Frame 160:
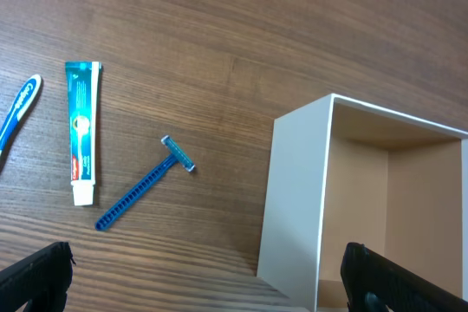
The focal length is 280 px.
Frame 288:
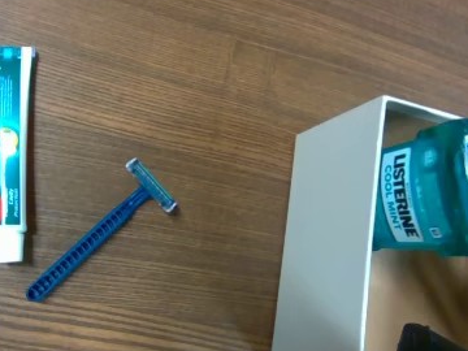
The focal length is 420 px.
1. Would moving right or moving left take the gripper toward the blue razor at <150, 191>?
left
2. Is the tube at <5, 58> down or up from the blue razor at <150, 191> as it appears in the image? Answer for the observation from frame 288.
up
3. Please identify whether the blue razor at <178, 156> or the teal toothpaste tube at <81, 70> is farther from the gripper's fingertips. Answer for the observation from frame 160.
the teal toothpaste tube
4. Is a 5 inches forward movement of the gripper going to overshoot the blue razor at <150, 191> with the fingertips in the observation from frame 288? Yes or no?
no
